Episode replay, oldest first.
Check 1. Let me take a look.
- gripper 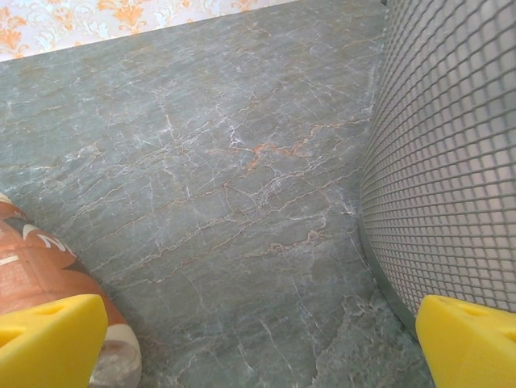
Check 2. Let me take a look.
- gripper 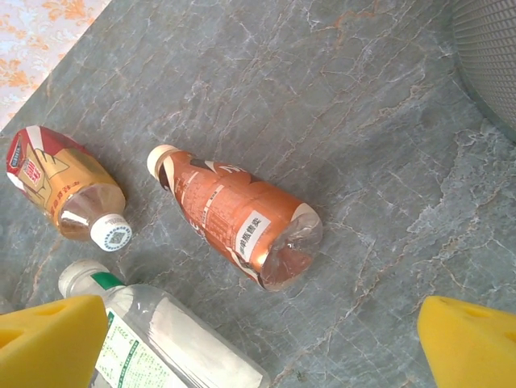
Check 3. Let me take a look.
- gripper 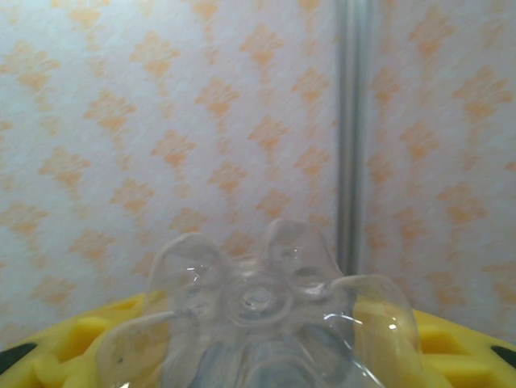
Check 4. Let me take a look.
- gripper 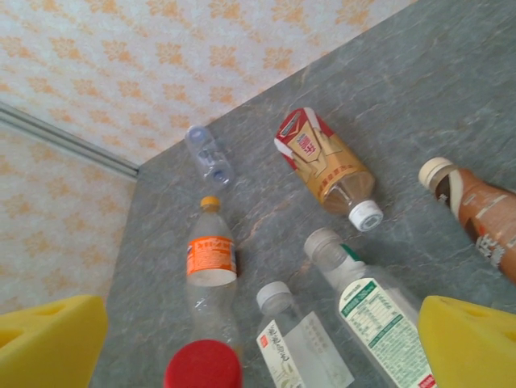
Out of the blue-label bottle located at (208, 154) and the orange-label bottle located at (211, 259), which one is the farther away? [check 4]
blue-label bottle
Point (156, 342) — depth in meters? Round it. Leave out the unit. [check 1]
0.15
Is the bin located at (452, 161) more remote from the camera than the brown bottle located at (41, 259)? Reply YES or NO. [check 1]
NO
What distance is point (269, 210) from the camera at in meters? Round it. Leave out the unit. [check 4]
0.47
